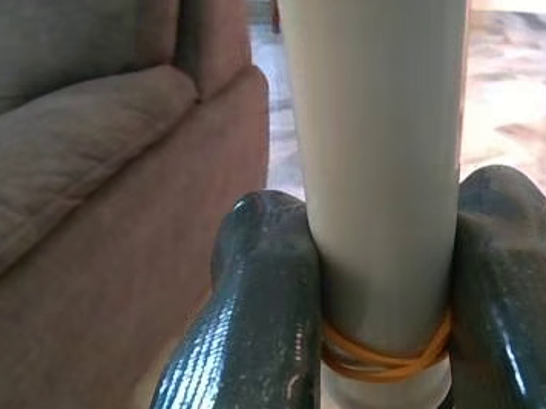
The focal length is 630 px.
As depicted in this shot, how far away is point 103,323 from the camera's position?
2.847 feet

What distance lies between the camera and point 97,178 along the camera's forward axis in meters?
0.818

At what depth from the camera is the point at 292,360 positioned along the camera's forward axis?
0.207ft

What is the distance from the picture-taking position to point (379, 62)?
0.213 feet

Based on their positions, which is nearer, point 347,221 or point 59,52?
point 347,221

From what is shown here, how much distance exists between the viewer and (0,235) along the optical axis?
2.232 feet

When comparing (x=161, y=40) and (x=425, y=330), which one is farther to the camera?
(x=161, y=40)

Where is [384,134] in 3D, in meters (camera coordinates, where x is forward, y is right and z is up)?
(0.070, 0.012, 0.008)

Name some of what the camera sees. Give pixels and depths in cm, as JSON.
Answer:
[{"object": "white broom handle", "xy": [378, 127], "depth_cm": 6.9}]

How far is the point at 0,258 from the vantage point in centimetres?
67.0

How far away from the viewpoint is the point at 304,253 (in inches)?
3.14

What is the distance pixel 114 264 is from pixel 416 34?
834mm

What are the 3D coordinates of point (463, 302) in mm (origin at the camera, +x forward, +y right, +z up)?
(76, 24, -12)

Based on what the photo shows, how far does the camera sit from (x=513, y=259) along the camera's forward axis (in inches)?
2.86

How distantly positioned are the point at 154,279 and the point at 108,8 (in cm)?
39.2

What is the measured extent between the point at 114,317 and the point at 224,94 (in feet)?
1.319

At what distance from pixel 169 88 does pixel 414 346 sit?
0.878 metres
